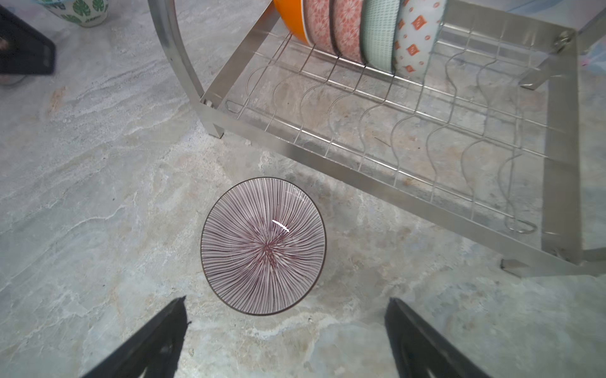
Operator: To put the dish rack seen at [461, 146] dead centre, is aiming the camera a bit more to the right the correct fix?
Robot: yes
Operator: Which way should the wrist camera pan, right or left, to bring the dish rack seen at [461, 146] to the middle of the image?
Robot: right
